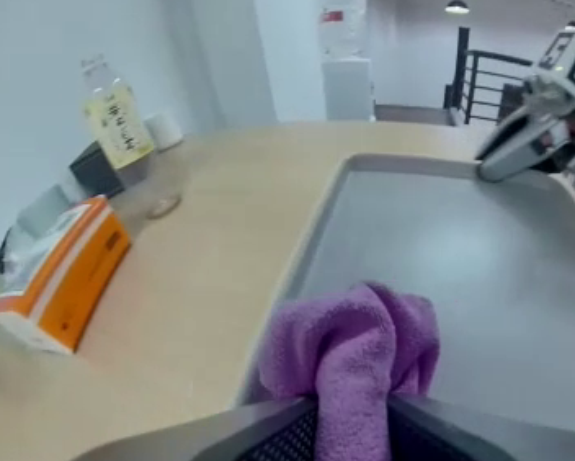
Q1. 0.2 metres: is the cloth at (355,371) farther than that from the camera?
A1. nope

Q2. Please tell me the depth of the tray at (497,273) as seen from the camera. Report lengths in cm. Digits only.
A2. 13.6

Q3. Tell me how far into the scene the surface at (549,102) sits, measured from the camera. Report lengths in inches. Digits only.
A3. 5.9

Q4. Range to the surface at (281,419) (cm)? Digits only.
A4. 7.2

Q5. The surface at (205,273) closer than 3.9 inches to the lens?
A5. nope

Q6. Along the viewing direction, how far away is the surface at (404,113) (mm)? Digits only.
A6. 3342

